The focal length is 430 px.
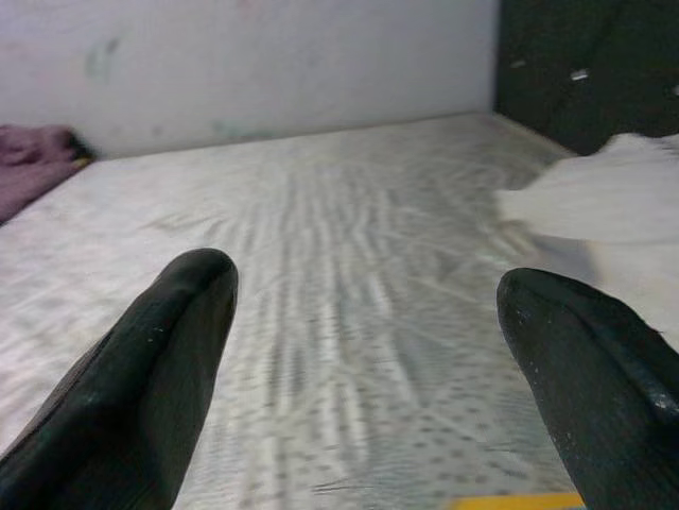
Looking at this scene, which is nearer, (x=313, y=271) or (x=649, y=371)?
(x=649, y=371)

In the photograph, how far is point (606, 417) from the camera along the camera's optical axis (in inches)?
2.64

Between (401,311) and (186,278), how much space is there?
492 millimetres

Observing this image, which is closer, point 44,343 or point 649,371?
point 649,371

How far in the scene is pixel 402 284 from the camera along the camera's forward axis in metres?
0.61

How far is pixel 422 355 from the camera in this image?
0.49 meters

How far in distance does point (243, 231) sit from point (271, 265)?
0.15 metres

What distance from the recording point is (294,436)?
1.350 ft

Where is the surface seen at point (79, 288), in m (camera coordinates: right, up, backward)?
(-0.419, -0.058, -0.691)

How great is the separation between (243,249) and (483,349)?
43.1 centimetres

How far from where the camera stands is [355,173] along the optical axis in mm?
1006

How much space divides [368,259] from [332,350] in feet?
0.67

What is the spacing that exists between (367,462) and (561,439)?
1.106 feet

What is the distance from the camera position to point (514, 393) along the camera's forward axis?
43.0 cm

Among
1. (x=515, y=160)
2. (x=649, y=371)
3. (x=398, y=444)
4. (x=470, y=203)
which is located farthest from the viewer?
(x=515, y=160)

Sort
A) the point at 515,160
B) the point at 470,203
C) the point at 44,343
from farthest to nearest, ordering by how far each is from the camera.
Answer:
1. the point at 515,160
2. the point at 470,203
3. the point at 44,343

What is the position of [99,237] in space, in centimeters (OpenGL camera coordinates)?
(-47.7, 3.0, -85.2)

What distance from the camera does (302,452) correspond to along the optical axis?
39.5 centimetres

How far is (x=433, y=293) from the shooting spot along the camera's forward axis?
58.5 cm

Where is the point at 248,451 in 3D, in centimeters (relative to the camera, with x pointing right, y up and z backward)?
(-8.5, -18.5, -40.1)

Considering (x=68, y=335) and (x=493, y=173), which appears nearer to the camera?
(x=68, y=335)

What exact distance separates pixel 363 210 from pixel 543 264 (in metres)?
0.36

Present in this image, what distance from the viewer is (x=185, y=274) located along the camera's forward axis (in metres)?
0.09
